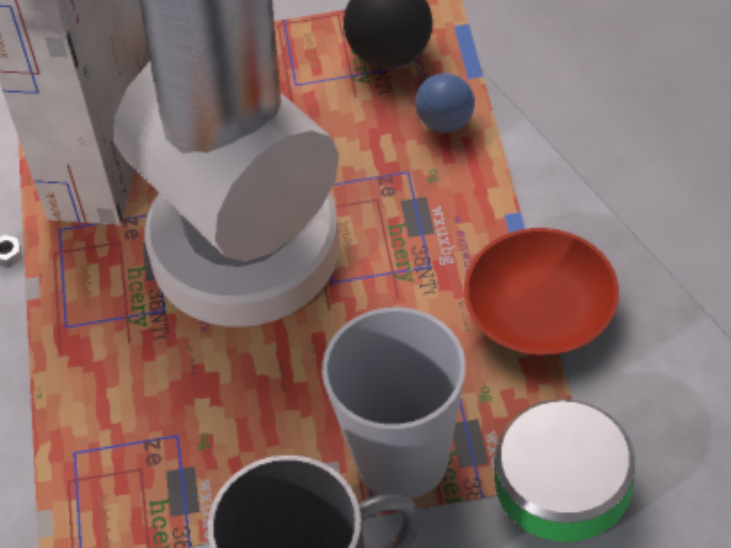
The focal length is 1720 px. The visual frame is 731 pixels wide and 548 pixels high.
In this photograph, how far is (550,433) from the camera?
1.068 m

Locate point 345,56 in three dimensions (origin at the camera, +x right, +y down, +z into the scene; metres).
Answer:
(-0.015, -0.166, 1.307)

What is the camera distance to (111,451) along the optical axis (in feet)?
3.671

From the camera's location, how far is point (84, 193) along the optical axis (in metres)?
1.199

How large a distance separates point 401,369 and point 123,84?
0.986 feet

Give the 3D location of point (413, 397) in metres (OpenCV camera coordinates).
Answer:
(0.030, 0.078, 1.096)

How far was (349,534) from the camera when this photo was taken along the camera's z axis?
102.3 centimetres

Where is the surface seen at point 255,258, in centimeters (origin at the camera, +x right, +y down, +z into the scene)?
(-7.4, -1.0, 115.2)

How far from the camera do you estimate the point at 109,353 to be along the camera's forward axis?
116.3 centimetres

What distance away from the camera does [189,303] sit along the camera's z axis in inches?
45.57

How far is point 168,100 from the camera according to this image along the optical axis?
103.8 centimetres

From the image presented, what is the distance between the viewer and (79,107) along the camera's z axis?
1121 millimetres

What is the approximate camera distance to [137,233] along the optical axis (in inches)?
48.05
